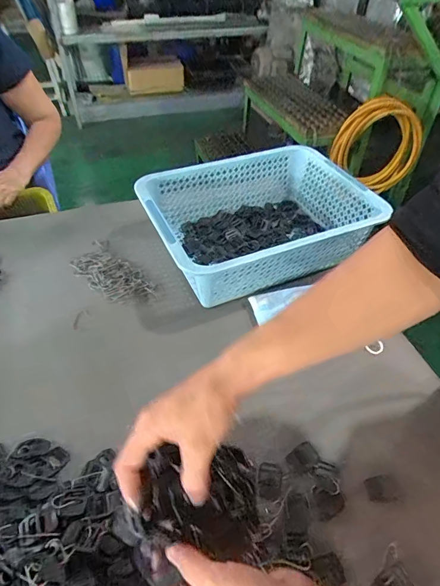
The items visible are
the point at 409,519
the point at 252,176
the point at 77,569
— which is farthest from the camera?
the point at 252,176

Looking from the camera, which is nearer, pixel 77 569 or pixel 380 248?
pixel 380 248

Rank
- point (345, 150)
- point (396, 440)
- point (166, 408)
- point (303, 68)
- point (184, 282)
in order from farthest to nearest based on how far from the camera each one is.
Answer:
point (303, 68) > point (345, 150) > point (184, 282) > point (396, 440) > point (166, 408)

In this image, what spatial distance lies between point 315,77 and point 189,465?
2662 mm

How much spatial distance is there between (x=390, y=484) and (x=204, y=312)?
0.352 m

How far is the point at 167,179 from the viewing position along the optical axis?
0.720 m

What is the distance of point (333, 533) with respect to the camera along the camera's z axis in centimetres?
41.0

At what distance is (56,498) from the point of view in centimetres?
42.1

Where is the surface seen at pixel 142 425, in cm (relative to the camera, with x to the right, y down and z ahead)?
(-6.0, 10.3, 29.3)

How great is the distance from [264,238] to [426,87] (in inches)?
50.26

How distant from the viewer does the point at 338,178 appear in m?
0.751

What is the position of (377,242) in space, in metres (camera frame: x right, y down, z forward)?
(0.135, -0.043, 0.322)

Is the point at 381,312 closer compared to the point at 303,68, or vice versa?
the point at 381,312

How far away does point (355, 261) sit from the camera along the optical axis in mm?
319

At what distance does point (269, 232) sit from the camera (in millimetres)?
783

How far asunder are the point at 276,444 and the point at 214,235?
43.2 centimetres

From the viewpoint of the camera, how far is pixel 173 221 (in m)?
0.778

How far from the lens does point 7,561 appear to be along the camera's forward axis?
0.365 metres

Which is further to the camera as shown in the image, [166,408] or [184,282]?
[184,282]

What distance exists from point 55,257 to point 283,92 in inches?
80.77

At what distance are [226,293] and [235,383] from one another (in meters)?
0.341

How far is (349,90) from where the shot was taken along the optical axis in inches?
84.30

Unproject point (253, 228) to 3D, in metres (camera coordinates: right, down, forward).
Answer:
(0.070, -0.135, 0.787)
